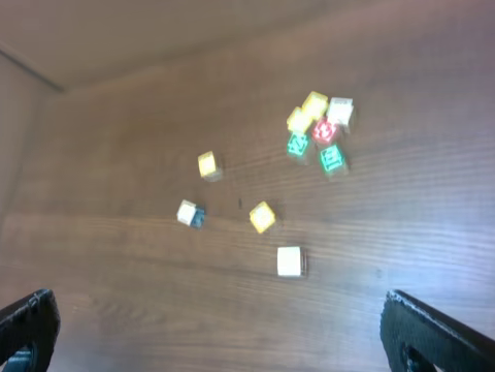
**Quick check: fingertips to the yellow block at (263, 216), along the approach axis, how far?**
34.3 centimetres

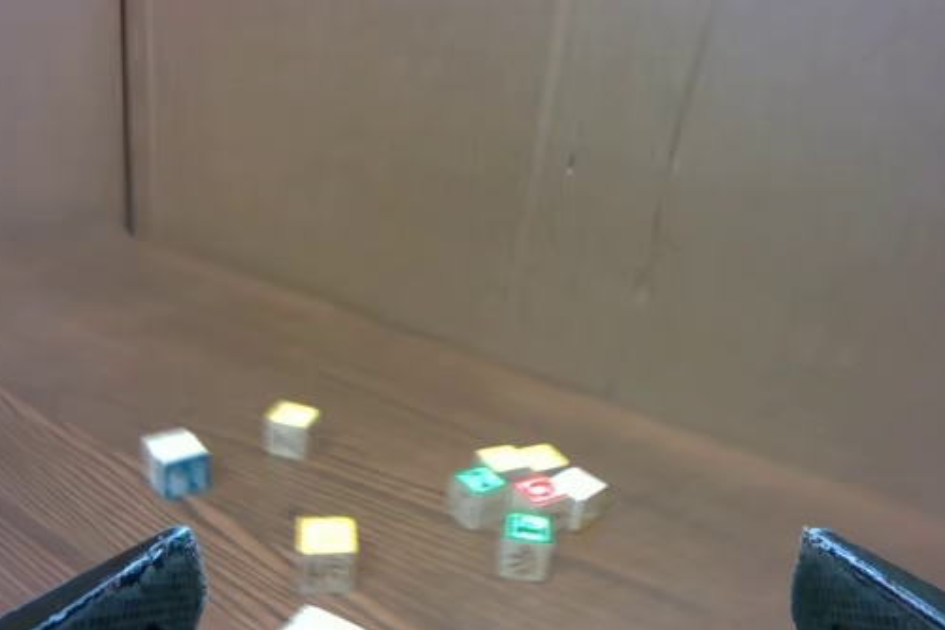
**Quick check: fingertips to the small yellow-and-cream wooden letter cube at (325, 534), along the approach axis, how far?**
20.3 centimetres

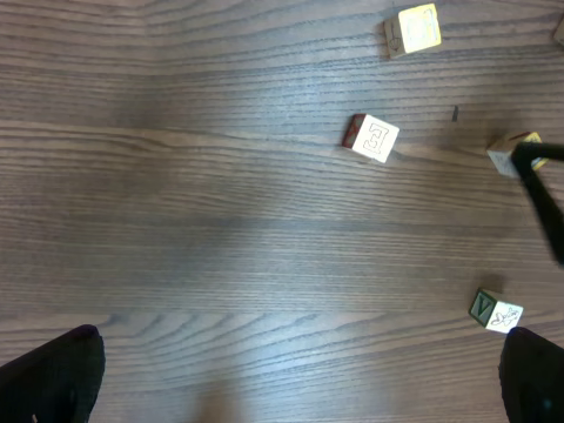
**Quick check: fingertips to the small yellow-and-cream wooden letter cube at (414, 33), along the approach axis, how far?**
24.4 centimetres

